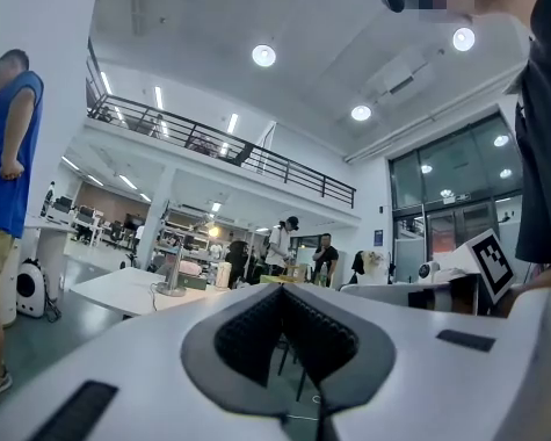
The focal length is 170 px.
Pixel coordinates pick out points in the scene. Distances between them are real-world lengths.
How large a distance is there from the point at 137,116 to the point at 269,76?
3.77 metres

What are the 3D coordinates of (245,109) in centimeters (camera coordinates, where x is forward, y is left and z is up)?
(515.4, 103.3, 367.3)

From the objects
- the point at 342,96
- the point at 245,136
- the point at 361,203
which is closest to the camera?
the point at 342,96

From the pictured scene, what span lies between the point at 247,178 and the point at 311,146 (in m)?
2.62

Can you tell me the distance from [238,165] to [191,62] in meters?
3.32

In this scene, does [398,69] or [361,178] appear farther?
[361,178]

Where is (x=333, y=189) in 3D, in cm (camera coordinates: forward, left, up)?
(516.2, -177.2, 92.0)

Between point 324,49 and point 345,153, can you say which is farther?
point 345,153

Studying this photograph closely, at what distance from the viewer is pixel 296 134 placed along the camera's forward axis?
5.04 metres

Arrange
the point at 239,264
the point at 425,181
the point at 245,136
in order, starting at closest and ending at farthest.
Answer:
the point at 239,264
the point at 425,181
the point at 245,136

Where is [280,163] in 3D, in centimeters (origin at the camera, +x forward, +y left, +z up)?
(448.2, -11.9, 151.4)

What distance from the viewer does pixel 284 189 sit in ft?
13.72

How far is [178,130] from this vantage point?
3664 millimetres

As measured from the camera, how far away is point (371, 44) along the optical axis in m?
2.59

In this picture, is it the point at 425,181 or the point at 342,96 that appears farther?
the point at 342,96

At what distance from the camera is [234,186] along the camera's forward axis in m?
3.76

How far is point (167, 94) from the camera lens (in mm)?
4654

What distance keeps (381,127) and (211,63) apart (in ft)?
17.73

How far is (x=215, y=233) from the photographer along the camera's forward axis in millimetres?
938

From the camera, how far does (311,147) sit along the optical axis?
5182mm

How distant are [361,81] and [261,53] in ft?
9.07

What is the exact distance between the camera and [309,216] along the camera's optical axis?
16.508 feet

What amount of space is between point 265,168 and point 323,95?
9.451ft
